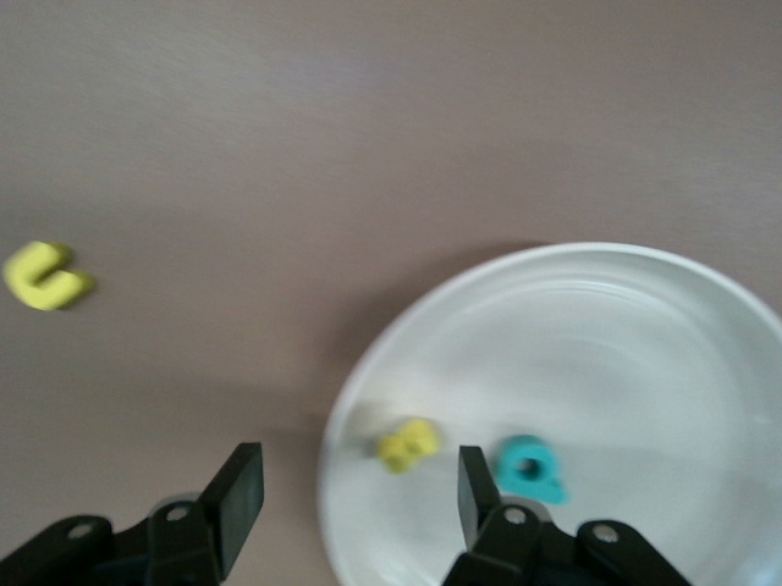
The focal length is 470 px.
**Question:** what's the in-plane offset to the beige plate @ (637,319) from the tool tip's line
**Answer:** Move the gripper 0.109 meters to the right and 0.047 meters up.

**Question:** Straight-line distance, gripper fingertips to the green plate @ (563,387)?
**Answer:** I don't see the green plate anywhere in the frame.

